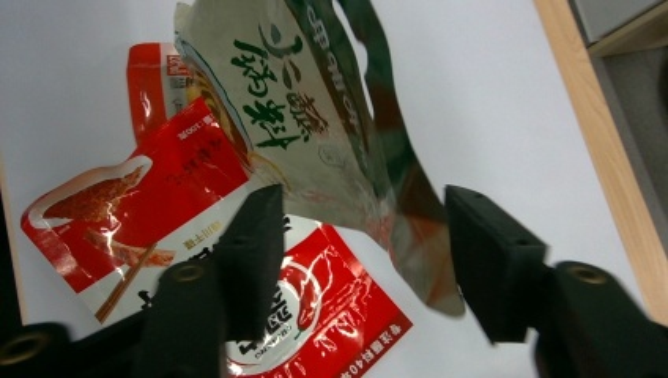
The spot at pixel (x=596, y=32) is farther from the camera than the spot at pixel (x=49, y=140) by 1.003 m.
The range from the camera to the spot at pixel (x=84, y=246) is 0.206 m.
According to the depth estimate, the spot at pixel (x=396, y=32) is 0.320 m from the camera.
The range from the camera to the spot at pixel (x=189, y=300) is 0.060 m.
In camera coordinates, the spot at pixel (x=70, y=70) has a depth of 0.233 m.
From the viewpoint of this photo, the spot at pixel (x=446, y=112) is 0.318 m away.
